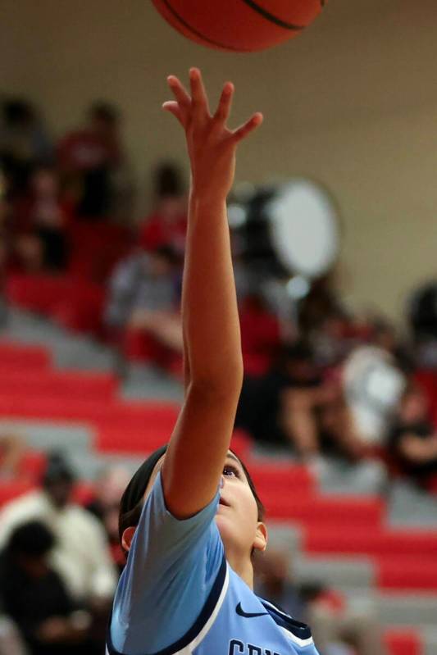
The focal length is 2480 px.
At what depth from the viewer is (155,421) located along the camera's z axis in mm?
15742

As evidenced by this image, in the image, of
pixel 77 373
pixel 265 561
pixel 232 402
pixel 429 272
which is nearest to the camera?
pixel 232 402

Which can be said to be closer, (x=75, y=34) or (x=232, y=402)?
(x=232, y=402)

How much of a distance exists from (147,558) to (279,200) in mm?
15100

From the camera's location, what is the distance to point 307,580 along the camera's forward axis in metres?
13.7

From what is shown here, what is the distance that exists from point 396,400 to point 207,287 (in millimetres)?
13587

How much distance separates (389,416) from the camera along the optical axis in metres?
16.8

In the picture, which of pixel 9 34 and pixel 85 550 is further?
pixel 9 34

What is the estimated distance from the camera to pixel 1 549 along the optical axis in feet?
34.0

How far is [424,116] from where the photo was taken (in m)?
21.4

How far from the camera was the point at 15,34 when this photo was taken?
2362 centimetres

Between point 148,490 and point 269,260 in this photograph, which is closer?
point 148,490

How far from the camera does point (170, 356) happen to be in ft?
56.8

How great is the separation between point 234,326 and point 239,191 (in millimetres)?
15958

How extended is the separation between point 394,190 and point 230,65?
2036 millimetres

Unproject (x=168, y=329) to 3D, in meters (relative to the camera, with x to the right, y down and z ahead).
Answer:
(-0.34, 0.02, 16.68)

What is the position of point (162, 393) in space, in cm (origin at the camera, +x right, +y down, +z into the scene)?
(-37, 45, 1671)

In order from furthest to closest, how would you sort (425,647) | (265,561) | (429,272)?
(429,272) → (425,647) → (265,561)

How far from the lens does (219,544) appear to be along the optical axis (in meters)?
3.58

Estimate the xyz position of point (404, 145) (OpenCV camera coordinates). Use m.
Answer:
(1.62, -1.59, 21.65)

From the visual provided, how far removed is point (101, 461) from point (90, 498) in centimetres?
199

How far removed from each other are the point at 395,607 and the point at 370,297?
7720 mm

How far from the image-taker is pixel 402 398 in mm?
16402
